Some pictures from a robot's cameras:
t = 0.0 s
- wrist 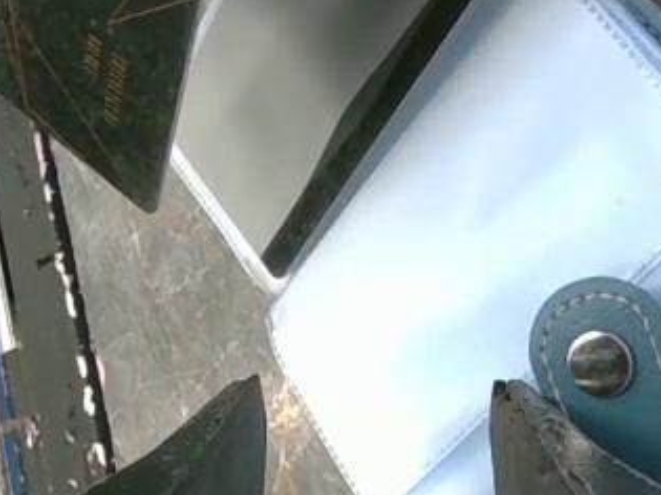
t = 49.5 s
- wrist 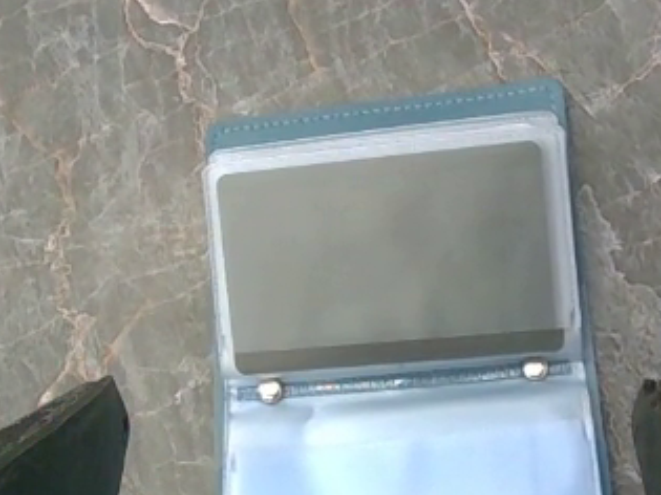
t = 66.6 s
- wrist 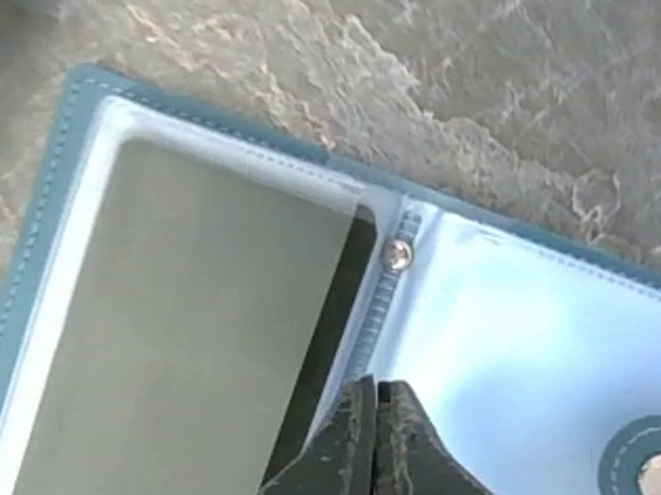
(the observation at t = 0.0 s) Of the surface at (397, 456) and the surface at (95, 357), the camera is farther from the surface at (95, 357).
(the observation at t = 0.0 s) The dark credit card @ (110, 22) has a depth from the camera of six inches.
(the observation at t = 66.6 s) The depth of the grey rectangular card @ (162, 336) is seven inches.
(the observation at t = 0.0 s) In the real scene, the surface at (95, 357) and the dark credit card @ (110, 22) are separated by six inches, point to point.
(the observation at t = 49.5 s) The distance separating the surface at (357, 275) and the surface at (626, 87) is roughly four inches.
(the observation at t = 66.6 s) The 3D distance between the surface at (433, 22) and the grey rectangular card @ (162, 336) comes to three inches.
